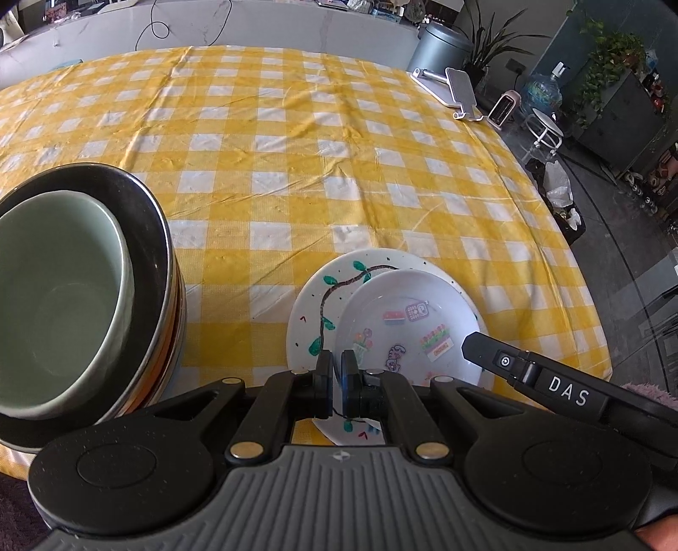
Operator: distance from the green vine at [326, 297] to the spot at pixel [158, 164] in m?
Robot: about 0.196 metres
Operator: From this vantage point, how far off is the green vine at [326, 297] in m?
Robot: about 0.198 metres
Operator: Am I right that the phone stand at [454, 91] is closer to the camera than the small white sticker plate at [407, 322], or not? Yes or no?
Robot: no
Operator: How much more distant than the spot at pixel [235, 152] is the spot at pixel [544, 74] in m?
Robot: about 1.288 metres
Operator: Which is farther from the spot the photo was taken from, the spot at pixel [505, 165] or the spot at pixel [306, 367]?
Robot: the spot at pixel [505, 165]
